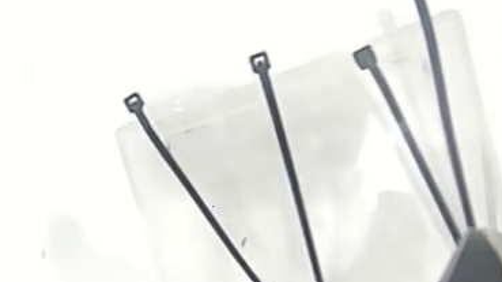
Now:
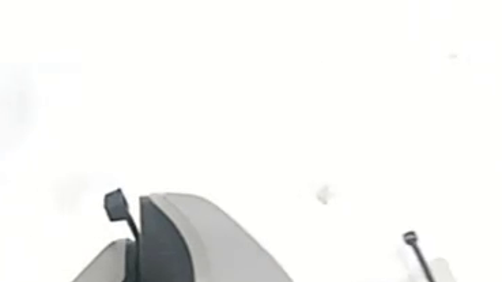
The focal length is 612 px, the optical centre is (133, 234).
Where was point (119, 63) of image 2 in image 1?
out of view
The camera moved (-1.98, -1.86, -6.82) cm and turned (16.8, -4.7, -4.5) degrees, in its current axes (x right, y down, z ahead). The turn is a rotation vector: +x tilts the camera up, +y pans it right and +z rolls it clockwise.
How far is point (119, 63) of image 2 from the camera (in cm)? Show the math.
In image 1: out of view, so can't triangulate
Depth ≈ 32.8 cm
